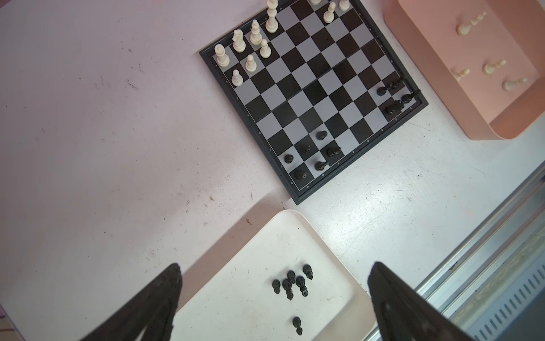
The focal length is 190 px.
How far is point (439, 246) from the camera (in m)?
0.30
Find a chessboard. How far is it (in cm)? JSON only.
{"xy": [309, 91], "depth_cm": 28.1}
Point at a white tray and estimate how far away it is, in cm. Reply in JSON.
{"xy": [237, 309], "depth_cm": 27.4}
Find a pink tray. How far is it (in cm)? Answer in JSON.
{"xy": [492, 112], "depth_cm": 31.7}
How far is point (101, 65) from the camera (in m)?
0.29
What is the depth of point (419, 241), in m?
0.30
